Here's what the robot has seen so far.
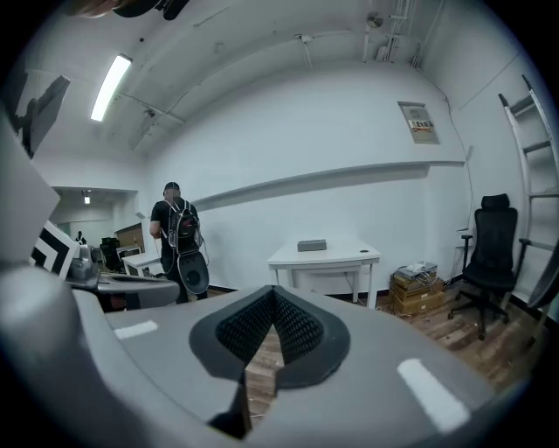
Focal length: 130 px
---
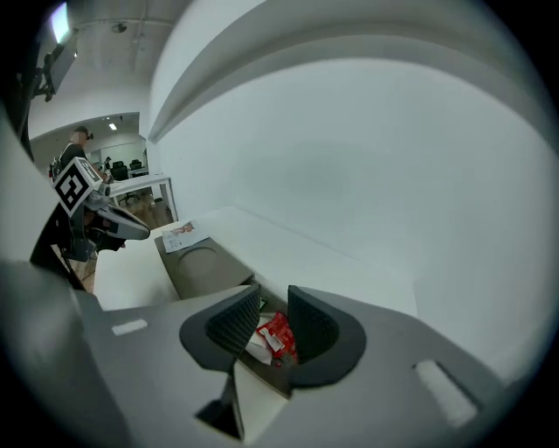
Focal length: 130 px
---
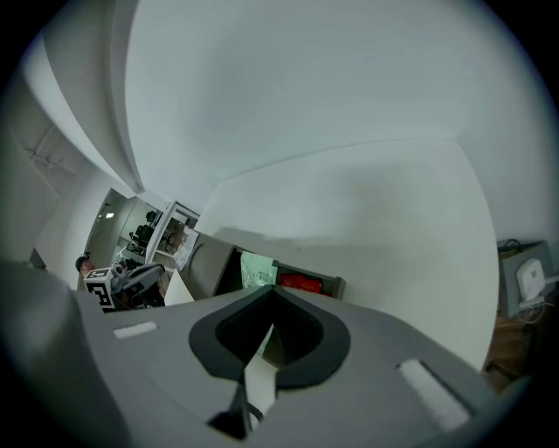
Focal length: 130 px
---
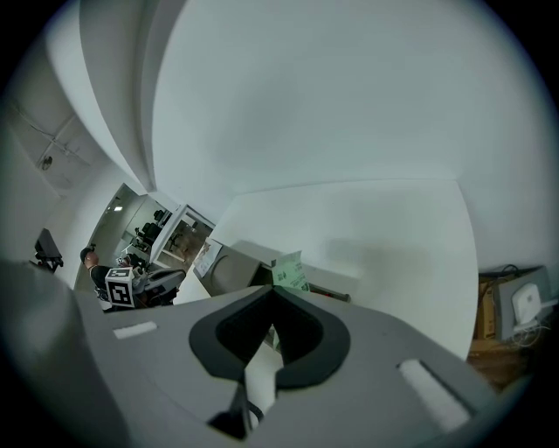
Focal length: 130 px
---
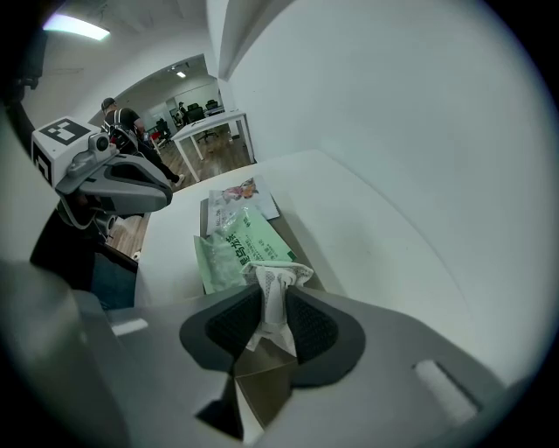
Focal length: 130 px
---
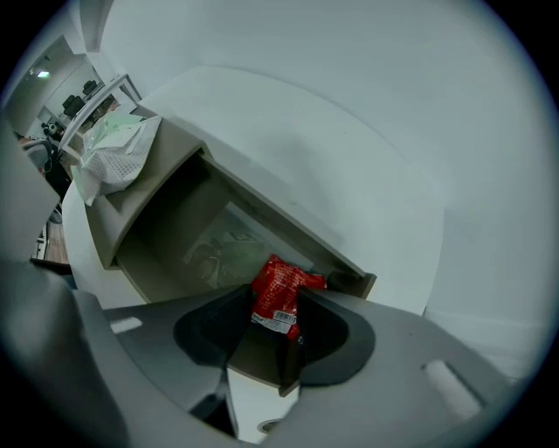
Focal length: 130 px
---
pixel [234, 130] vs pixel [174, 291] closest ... pixel [174, 291]
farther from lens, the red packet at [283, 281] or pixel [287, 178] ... pixel [287, 178]
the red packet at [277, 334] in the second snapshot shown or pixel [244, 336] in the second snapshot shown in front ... pixel [244, 336] in the second snapshot shown
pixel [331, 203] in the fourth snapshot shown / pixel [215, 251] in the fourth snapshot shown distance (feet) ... 1.0
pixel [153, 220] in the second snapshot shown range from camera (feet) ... 5.9
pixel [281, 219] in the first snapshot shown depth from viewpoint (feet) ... 5.2
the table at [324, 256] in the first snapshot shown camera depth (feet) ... 3.1
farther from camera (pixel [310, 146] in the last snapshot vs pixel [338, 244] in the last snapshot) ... pixel [310, 146] in the last snapshot
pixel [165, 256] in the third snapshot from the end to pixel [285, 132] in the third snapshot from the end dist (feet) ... 16.1
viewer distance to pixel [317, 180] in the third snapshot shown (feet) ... 0.8
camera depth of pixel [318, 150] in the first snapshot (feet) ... 4.1
